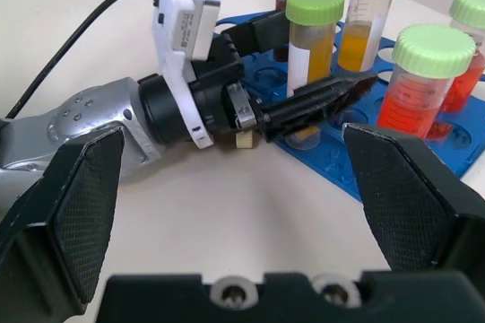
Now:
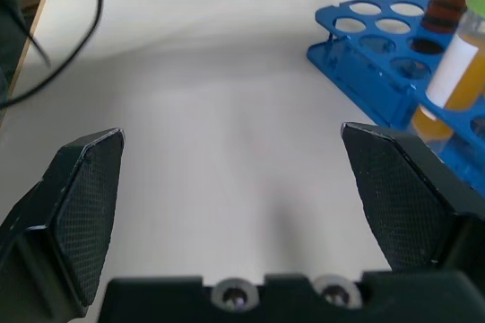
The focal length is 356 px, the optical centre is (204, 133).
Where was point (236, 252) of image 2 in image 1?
hidden
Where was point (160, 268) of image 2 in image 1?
hidden
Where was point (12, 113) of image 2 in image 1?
out of view
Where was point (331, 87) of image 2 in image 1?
hidden
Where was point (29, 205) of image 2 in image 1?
on the gripper
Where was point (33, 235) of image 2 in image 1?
on the gripper
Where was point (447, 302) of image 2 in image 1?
on the gripper
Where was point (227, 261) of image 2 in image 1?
hidden
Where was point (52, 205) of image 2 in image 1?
on the gripper
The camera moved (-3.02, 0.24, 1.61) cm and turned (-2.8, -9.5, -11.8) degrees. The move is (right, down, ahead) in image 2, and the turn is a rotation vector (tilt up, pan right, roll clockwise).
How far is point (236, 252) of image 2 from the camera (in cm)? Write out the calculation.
Match in image 1: hidden, so can't triangulate
Depth: about 20.5 cm
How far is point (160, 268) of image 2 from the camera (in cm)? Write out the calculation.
Match in image 1: hidden, so can't triangulate
Depth: about 20.0 cm
